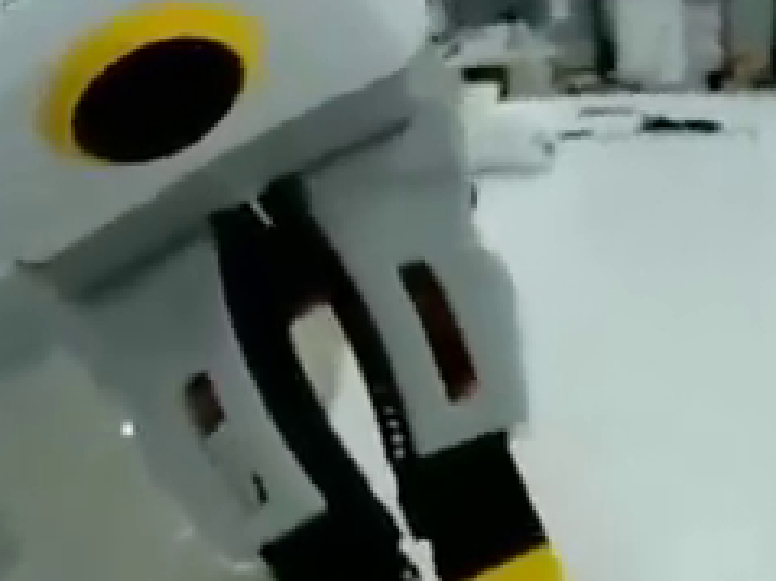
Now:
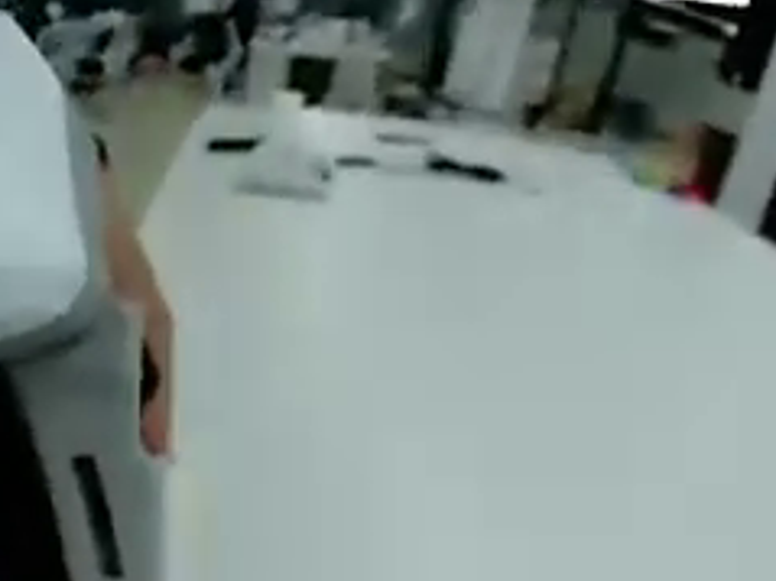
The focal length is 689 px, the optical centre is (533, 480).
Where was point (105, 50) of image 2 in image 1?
hidden
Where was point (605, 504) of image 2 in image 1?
out of view
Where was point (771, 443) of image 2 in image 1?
out of view
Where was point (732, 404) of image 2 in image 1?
out of view
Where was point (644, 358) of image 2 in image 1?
out of view
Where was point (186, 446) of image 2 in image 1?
hidden
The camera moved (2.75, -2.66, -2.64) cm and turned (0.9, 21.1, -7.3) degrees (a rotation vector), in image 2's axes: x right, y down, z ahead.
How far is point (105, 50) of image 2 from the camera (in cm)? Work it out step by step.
In image 1: hidden, so can't triangulate
Depth by eye ≈ 360.3 cm
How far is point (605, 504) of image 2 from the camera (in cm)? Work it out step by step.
In image 1: out of view, so can't triangulate
Depth by eye ≈ 42.5 cm
